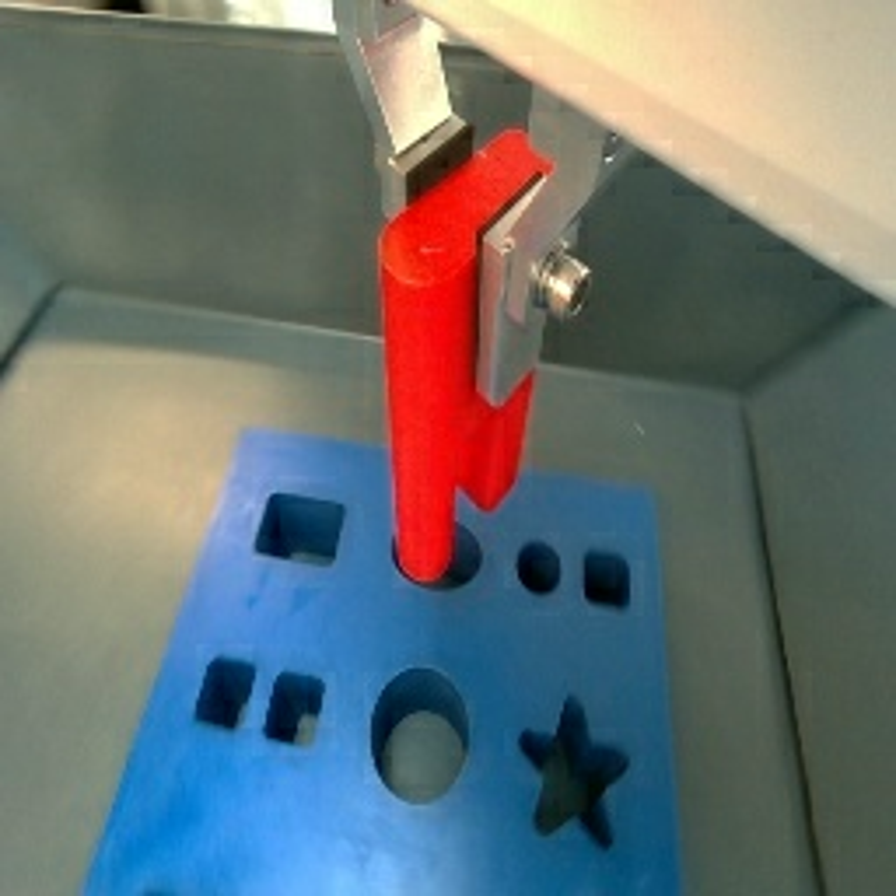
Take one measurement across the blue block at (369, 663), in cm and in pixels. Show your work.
Actual span: about 22.8 cm
Edges: (166, 663), (663, 663)
Span in the image = 663 - 166 = 497 px
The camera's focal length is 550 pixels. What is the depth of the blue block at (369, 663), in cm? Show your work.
Distance = focal length * actual span / span in the image = 550 * 22.8 / 497 = 25.2 cm
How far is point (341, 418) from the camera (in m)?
0.38
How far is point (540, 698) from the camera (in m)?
0.24
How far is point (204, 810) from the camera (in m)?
0.22
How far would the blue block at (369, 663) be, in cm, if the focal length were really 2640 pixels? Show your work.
Distance = focal length * actual span / span in the image = 2640 * 22.8 / 497 = 121.1 cm
